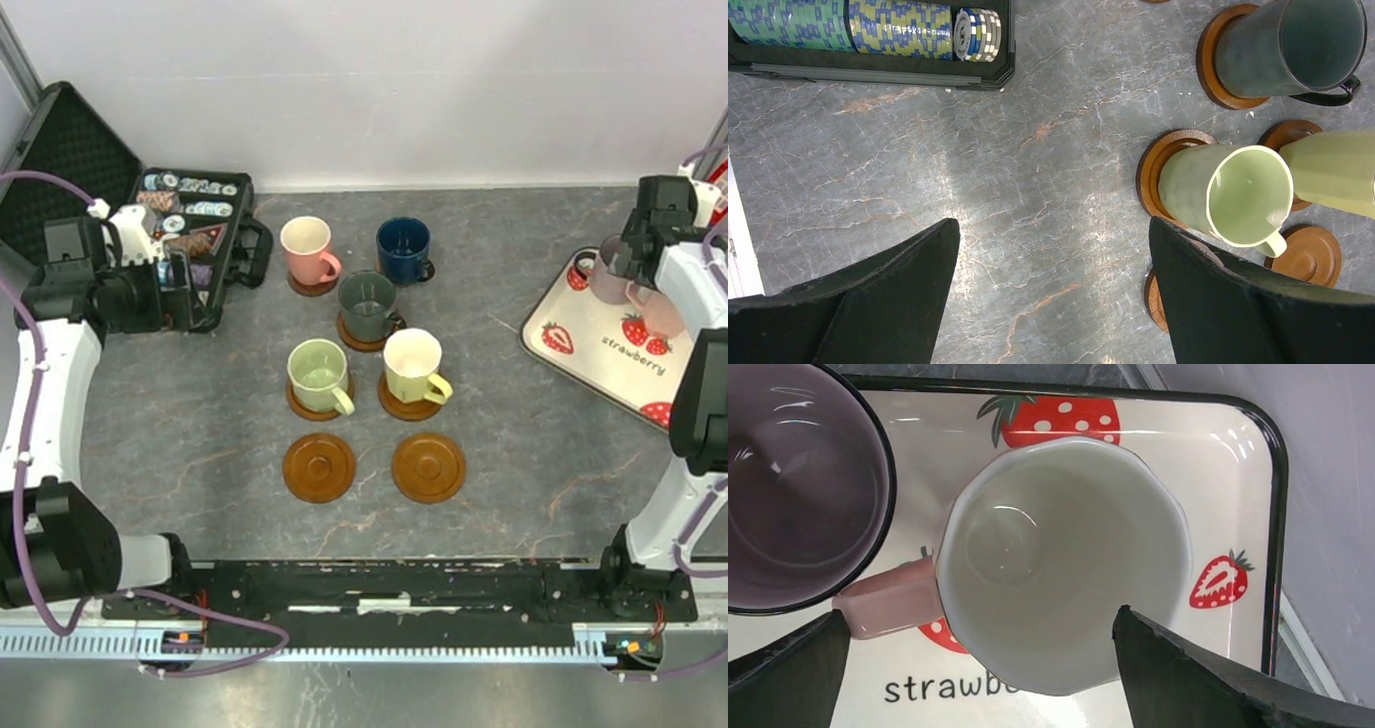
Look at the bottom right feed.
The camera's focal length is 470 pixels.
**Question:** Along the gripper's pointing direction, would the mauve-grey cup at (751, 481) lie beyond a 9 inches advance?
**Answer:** no

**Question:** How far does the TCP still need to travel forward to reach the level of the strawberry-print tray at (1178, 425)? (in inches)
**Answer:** 5.8 inches

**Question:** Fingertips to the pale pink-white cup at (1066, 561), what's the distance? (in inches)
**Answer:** 2.7 inches

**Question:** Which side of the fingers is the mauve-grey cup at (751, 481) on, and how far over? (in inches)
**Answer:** left by 4.4 inches

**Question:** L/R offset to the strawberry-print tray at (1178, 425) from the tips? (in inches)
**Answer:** right by 4.3 inches

